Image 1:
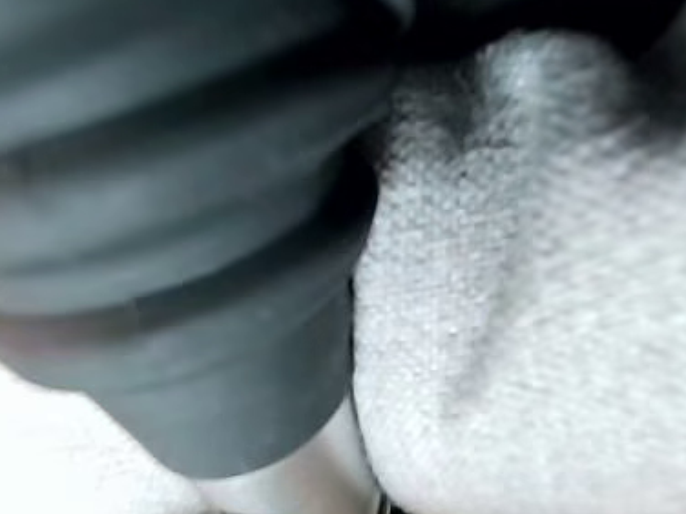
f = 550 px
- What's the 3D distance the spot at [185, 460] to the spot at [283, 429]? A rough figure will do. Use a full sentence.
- Going straight from the spot at [185, 460] to the spot at [283, 429] covers 12 mm.
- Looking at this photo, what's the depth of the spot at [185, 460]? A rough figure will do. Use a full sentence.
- The spot at [185, 460] has a depth from the camera of 68 mm.
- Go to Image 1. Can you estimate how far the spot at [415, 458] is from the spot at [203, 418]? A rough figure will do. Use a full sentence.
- The direct distance between the spot at [203, 418] and the spot at [415, 458] works out to 28 mm.
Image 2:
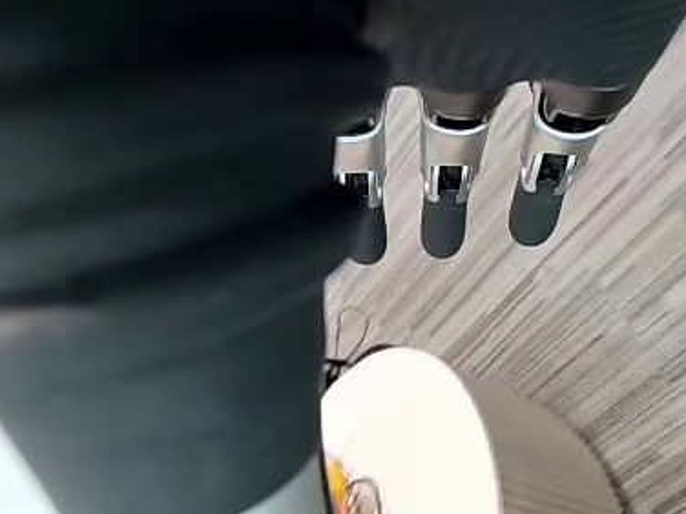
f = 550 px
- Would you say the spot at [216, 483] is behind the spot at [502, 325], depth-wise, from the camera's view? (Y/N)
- N
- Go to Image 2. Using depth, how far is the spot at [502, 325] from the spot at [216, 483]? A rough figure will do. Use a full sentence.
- The straight-line distance between the spot at [502, 325] and the spot at [216, 483] is 1069 mm.
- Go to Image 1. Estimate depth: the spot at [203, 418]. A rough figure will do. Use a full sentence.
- The spot at [203, 418] is at a depth of 64 mm.
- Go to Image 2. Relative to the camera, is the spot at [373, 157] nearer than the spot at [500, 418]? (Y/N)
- Y
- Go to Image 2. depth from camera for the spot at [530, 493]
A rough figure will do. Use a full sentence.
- From where the picture was taken, the spot at [530, 493] is about 591 mm away.
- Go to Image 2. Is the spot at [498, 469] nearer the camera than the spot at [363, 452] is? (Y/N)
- Y
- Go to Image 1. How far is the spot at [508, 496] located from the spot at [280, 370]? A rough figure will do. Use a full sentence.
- From the spot at [508, 496] to the spot at [280, 370] it is 33 mm.
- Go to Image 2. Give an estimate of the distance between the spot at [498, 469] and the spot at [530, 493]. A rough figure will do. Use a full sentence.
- The spot at [530, 493] lies at a distance from the spot at [498, 469] of about 48 mm.
